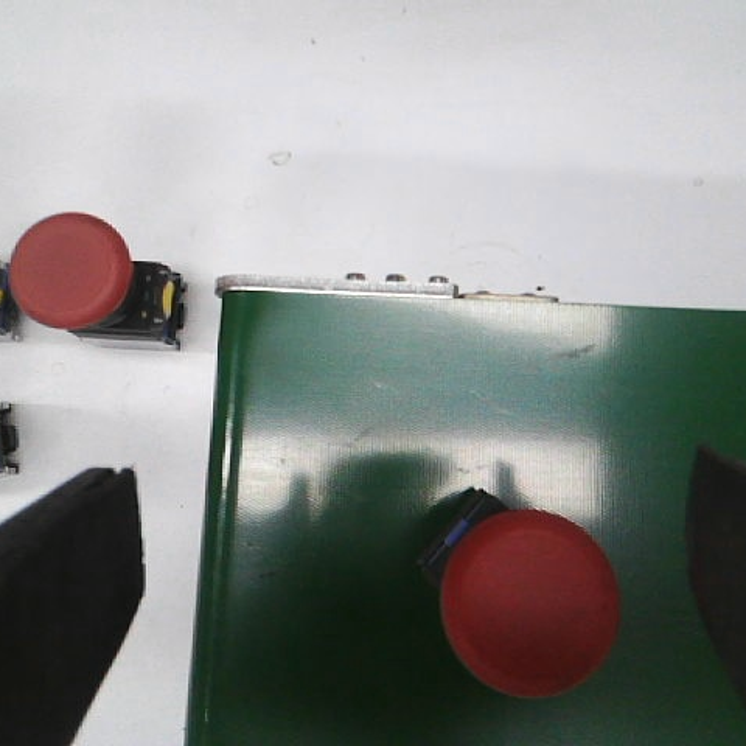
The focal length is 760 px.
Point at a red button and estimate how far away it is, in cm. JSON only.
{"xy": [530, 589], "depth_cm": 16.4}
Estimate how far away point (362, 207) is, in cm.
32.8
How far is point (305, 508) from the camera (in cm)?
23.9
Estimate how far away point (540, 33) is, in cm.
34.3
